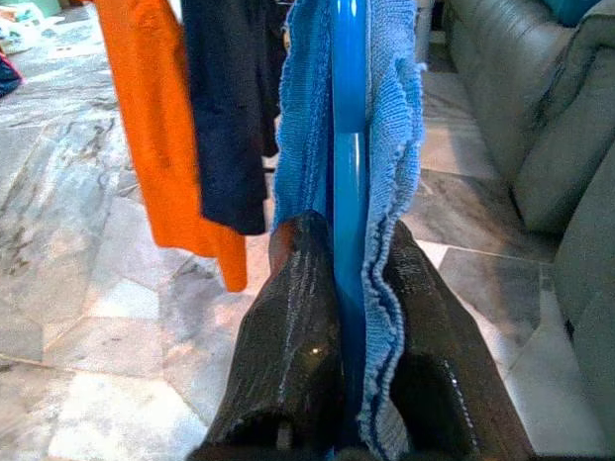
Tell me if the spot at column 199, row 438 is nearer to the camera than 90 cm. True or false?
true
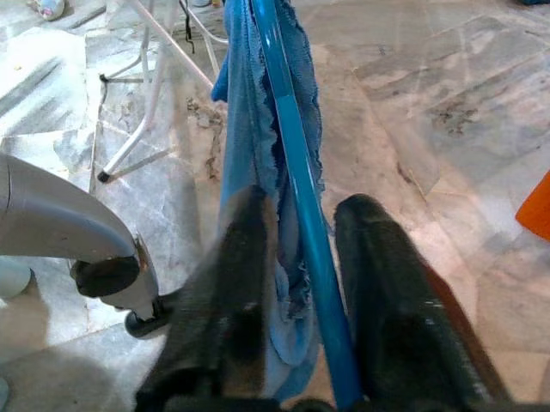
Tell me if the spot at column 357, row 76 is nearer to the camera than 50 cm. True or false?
false
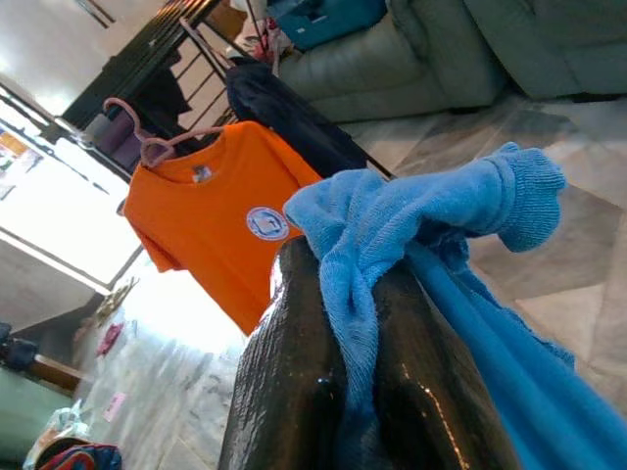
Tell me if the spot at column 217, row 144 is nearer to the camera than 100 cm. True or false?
true
